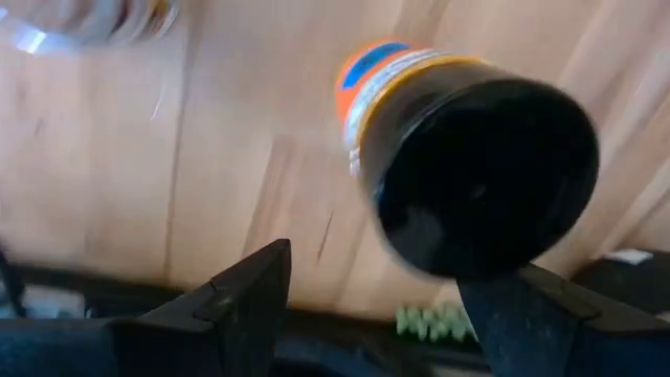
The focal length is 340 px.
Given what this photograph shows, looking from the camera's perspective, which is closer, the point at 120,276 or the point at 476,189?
the point at 476,189

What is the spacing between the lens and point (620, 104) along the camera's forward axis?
174 mm

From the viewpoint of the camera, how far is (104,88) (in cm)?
14.9

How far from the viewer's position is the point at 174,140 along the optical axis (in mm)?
163

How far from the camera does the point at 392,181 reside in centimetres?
6.4

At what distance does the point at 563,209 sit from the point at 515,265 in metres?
0.015

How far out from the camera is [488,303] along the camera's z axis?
84mm

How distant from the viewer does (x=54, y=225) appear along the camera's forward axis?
0.582 ft

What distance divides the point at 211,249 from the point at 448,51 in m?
0.160

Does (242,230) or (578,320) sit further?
(242,230)

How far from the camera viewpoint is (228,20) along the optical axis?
0.142 m

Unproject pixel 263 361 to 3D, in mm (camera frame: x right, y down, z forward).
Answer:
(-18, 41, 80)

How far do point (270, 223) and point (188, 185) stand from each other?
1.84 inches

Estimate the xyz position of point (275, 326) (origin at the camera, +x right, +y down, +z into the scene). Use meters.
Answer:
(-0.016, 0.035, 0.089)

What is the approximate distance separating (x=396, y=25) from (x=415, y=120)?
10.6 cm

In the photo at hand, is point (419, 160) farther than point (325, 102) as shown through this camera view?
No

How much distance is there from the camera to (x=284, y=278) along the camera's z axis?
3.73 inches

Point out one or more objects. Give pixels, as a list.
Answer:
- orange label (351, 98)
